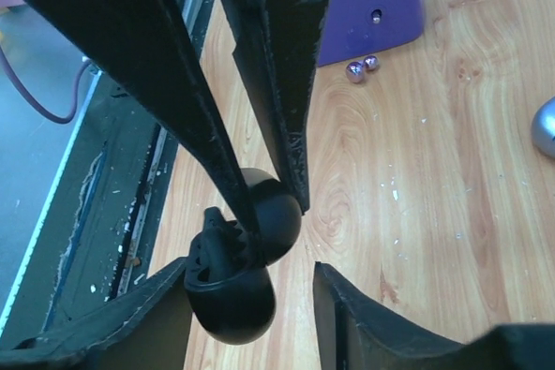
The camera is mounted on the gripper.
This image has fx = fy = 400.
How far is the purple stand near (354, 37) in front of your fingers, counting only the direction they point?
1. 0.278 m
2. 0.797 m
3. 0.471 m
1. 0.278 m

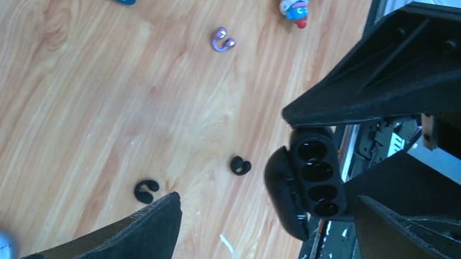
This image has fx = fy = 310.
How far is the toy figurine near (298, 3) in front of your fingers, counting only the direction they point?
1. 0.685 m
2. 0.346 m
2. 0.346 m

